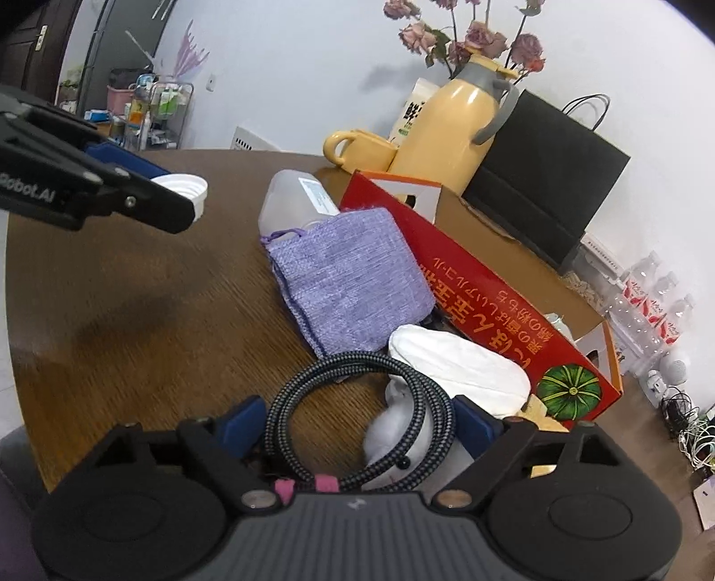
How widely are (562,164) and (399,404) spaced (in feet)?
1.970

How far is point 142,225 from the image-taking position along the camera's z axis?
0.776 ft

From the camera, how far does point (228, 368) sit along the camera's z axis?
6.71 inches

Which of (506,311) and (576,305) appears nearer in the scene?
(506,311)

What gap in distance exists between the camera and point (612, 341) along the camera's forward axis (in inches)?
12.31

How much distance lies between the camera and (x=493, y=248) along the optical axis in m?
0.472

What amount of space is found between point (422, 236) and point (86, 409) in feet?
0.923

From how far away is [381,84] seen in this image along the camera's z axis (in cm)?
82.0

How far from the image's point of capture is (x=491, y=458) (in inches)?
2.64

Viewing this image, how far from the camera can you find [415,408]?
0.127 metres

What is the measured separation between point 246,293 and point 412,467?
0.531 feet

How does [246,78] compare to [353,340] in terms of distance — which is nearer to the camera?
[353,340]

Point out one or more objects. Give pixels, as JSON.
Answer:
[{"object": "coiled cable", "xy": [358, 403]}]

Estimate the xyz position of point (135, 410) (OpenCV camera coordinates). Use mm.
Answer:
(-108, 55, 127)

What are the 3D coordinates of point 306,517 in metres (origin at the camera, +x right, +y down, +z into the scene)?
(-0.009, 0.039, 0.047)

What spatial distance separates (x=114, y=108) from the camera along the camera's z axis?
1.479 meters

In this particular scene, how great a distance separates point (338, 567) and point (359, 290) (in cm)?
18.6

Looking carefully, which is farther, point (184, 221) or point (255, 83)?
point (255, 83)
